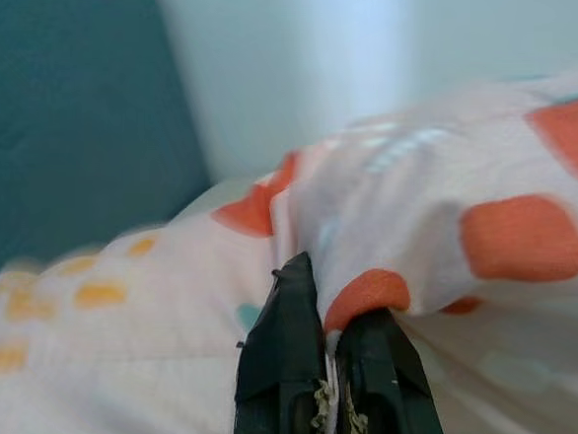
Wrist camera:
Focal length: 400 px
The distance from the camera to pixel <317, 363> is 7 cm.
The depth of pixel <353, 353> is 7 cm.
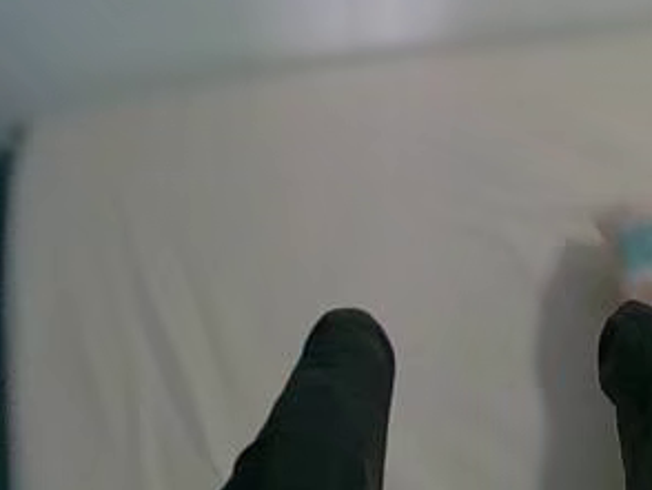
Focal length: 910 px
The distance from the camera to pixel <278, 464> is 8 cm.
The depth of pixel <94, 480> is 53 cm.
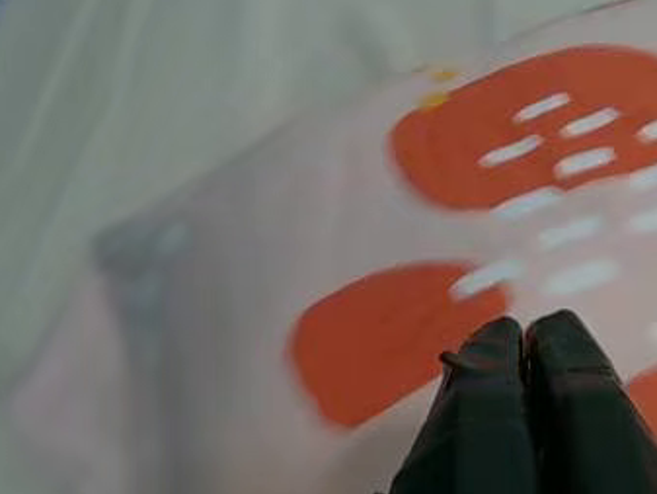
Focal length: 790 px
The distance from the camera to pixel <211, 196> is 28 cm.
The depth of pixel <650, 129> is 21 cm.
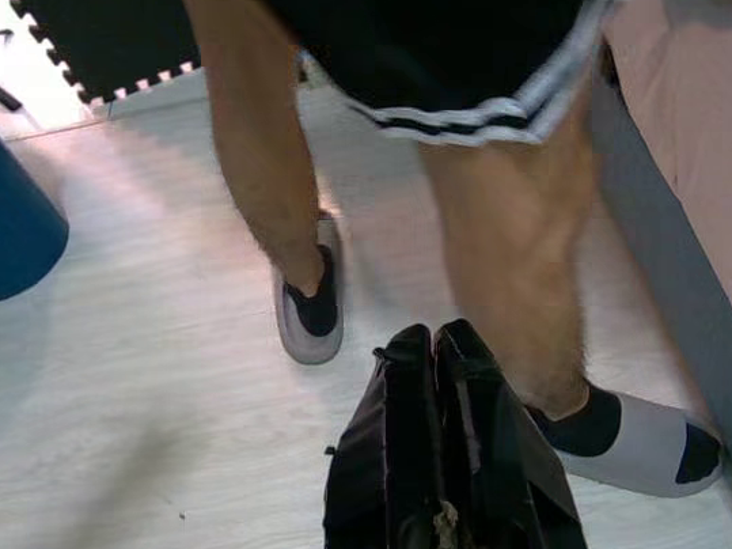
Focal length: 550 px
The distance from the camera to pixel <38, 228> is 93 cm.
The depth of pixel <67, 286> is 95 cm.
